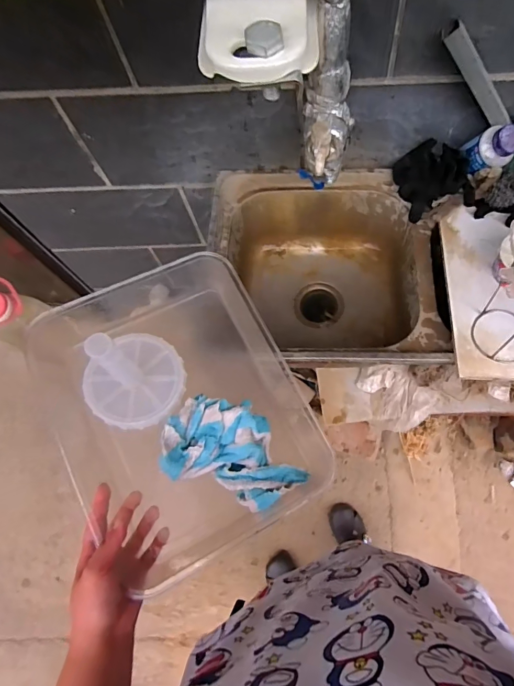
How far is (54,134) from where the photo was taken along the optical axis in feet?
2.507

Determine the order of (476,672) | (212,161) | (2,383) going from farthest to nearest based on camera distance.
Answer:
(2,383)
(212,161)
(476,672)

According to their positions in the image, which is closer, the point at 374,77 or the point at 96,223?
the point at 374,77

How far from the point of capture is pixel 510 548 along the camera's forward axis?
1.035m

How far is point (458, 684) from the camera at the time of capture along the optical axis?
0.657 ft

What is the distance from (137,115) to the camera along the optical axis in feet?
2.321

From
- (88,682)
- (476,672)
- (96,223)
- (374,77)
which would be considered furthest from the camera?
(96,223)

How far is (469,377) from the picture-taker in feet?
1.856

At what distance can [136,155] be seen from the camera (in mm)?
782

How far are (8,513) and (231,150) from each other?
1272 millimetres

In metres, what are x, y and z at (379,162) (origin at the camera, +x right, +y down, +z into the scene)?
(0.243, -0.346, 0.753)

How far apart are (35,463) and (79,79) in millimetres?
1148

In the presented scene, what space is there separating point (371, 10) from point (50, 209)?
75.9cm

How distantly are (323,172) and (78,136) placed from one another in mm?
444

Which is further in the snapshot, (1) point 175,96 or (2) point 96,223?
(2) point 96,223

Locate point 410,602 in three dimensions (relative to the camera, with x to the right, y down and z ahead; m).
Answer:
(0.133, 0.220, 0.319)

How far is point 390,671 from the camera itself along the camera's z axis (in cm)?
21.9

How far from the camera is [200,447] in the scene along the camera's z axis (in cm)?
48.9

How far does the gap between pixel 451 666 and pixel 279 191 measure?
77.8cm

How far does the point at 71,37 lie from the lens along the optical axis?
0.612 m

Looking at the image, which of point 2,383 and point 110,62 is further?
point 2,383

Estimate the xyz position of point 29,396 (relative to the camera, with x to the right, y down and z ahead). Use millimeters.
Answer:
(-710, 174, 1390)

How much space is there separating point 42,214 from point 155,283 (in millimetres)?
306
